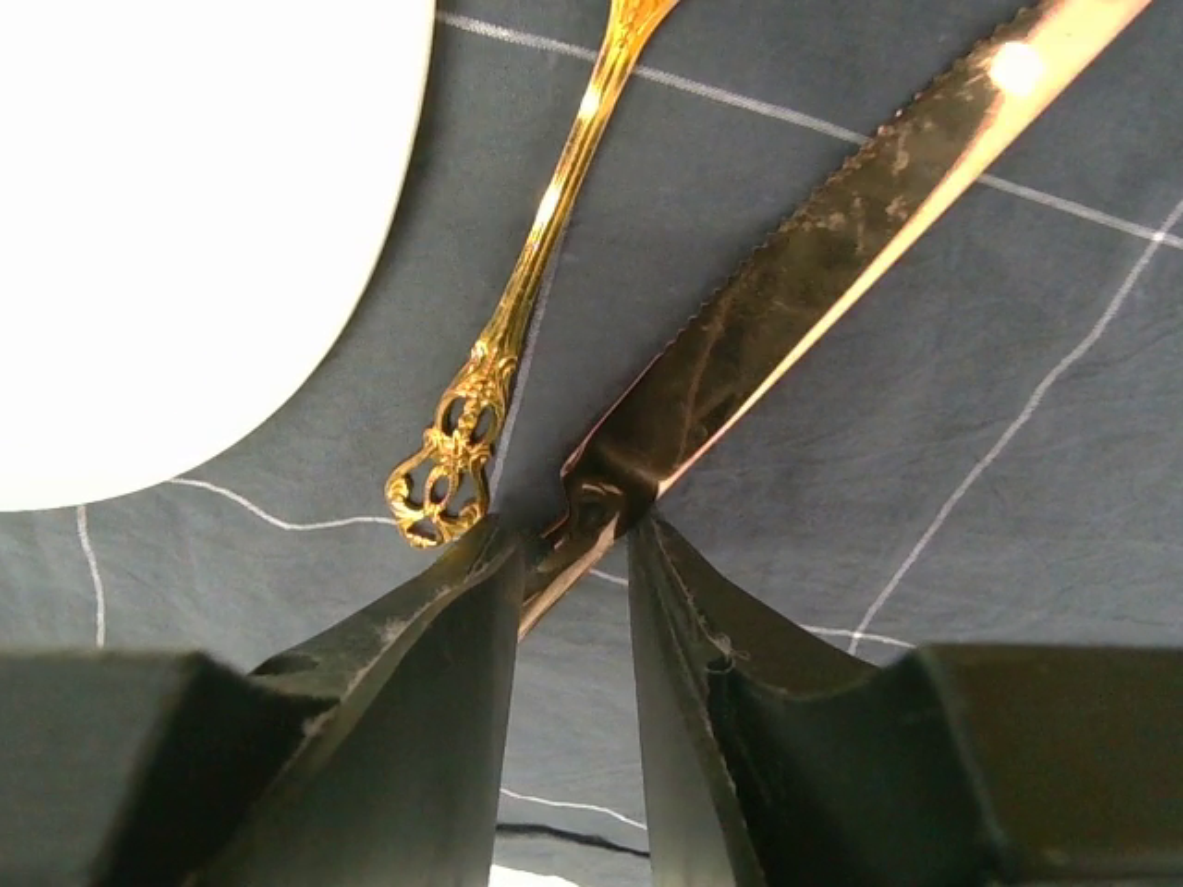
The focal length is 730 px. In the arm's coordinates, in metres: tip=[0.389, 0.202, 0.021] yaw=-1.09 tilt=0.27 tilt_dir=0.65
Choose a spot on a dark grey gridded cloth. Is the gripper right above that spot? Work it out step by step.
Dark grey gridded cloth: pixel (963, 470)
Spot straight below the gripper: (574, 528)
Offset right in the image ≈ 0.074 m
Offset up in the image ≈ 0.017 m
Image right, in the arm's axes = (cos(yaw), sin(yaw)) = (cos(-1.09), sin(-1.09)) = (0.462, -0.887)
Image up, in the arm's axes = (-sin(yaw), cos(yaw)) = (0.887, 0.462)
Move = offset right × image right + offset up × image up = 0.074 × (0.462, -0.887) + 0.017 × (0.887, 0.462) = (0.049, -0.058) m
Target = tip + move = (0.389, 0.202) + (0.049, -0.058) = (0.438, 0.144) m
Distance to move = √(0.049² + (-0.058)²) = 0.076 m
Lined up (within 0.02 m)? 0.076 ≥ 0.02, so no
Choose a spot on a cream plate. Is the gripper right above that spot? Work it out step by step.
Cream plate: pixel (204, 156)
Spot straight below the gripper: (574, 528)
Offset right in the image ≈ -0.052 m
Offset up in the image ≈ 0.075 m
Image right, in the arm's axes = (cos(yaw), sin(yaw)) = (cos(-1.09), sin(-1.09)) = (0.462, -0.887)
Image up, in the arm's axes = (-sin(yaw), cos(yaw)) = (0.887, 0.462)
Move = offset right × image right + offset up × image up = -0.052 × (0.462, -0.887) + 0.075 × (0.887, 0.462) = (0.043, 0.081) m
Target = tip + move = (0.389, 0.202) + (0.043, 0.081) = (0.432, 0.283) m
Distance to move = √(0.043² + 0.081²) = 0.092 m
Lined up (within 0.02 m)? 0.092 ≥ 0.02, so no
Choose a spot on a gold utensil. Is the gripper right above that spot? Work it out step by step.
Gold utensil: pixel (463, 435)
Spot straight below the gripper: (574, 528)
Offset right in the image ≈ -0.021 m
Offset up in the image ≈ 0.022 m
Image right, in the arm's axes = (cos(yaw), sin(yaw)) = (cos(-1.09), sin(-1.09)) = (0.462, -0.887)
Image up, in the arm's axes = (-sin(yaw), cos(yaw)) = (0.887, 0.462)
Move = offset right × image right + offset up × image up = -0.021 × (0.462, -0.887) + 0.022 × (0.887, 0.462) = (0.010, 0.029) m
Target = tip + move = (0.389, 0.202) + (0.010, 0.029) = (0.399, 0.231) m
Distance to move = √(0.010² + 0.029²) = 0.031 m
Lined up (within 0.02 m)? 0.031 ≥ 0.02, so no
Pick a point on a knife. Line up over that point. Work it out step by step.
Knife: pixel (893, 189)
Spot straight below the gripper: (574, 528)
Offset right in the image ≈ 0.047 m
Offset up in the image ≈ 0.070 m
Image right, in the arm's axes = (cos(yaw), sin(yaw)) = (cos(-1.09), sin(-1.09)) = (0.462, -0.887)
Image up, in the arm's axes = (-sin(yaw), cos(yaw)) = (0.887, 0.462)
Move = offset right × image right + offset up × image up = 0.047 × (0.462, -0.887) + 0.070 × (0.887, 0.462) = (0.084, -0.009) m
Target = tip + move = (0.389, 0.202) + (0.084, -0.009) = (0.473, 0.193) m
Distance to move = √(0.084² + (-0.009)²) = 0.084 m
Lined up before the move (within 0.02 m)? 0.084 ≥ 0.02, so no
